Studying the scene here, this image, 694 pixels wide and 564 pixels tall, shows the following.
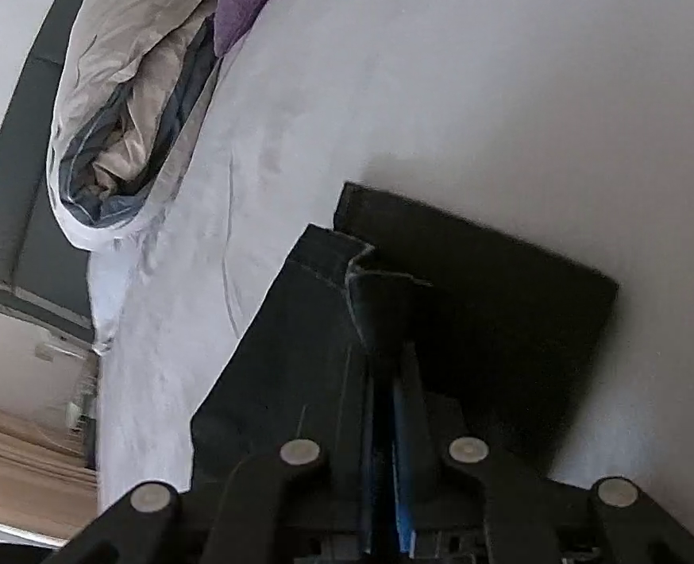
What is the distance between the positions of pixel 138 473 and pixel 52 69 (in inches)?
71.75

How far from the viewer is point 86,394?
75.73 inches

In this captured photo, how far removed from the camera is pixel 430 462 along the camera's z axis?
0.261ft

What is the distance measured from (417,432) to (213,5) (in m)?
1.22

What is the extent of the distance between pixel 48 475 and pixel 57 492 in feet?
0.36

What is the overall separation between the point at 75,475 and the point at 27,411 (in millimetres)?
534

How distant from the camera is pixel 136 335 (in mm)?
926

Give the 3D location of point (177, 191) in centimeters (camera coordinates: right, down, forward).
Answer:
(-34.9, -17.9, 94.9)

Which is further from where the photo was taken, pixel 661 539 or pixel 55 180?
pixel 55 180

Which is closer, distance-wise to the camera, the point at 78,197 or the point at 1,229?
the point at 78,197

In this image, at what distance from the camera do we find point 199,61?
3.262 feet

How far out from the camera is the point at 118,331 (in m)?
1.26

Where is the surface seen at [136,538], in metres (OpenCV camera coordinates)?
(-0.031, 0.038, 0.060)

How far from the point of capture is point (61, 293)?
6.247 feet

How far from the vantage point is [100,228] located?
895 millimetres

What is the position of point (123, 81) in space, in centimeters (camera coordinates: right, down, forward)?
(-50.0, -42.4, 93.1)

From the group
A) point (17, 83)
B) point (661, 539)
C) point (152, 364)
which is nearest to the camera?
point (661, 539)

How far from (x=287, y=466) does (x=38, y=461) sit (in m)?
2.32

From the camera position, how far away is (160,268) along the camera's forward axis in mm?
867

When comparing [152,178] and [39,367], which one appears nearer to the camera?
[152,178]

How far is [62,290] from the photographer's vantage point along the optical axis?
1.90 metres

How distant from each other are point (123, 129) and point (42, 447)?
5.872 ft

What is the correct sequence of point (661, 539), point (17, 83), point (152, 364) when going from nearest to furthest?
point (661, 539) < point (152, 364) < point (17, 83)
